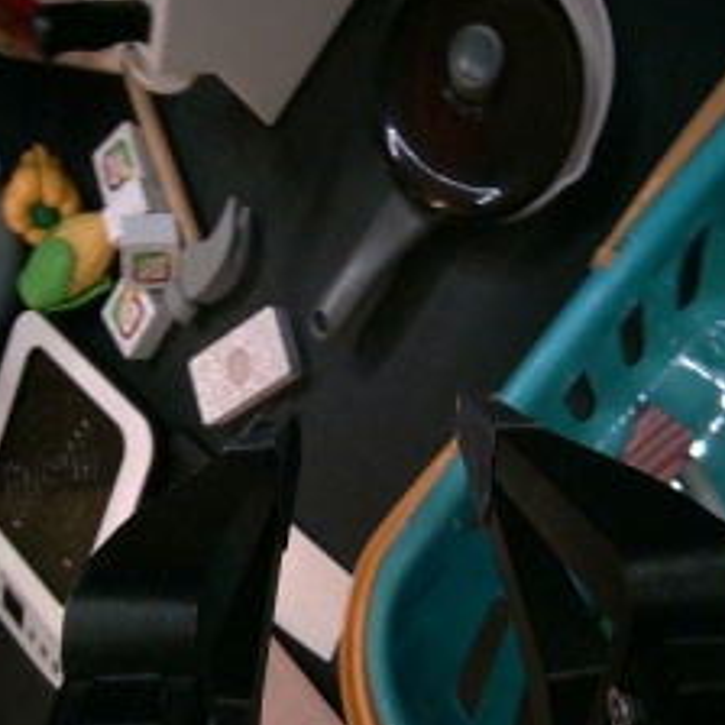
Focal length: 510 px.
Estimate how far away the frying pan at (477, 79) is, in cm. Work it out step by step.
True span ≈ 10.5 cm
Edges: (377, 127), (575, 180)
Span in the image = √((575 - 377)² + (180 - 127)²) = 205 px
Distance from the camera = focal length · true span / span in the image = 510 · 10.5 / 205 = 26.1 cm
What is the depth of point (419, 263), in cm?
31.4
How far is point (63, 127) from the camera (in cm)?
42.9
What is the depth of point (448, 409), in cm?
30.4
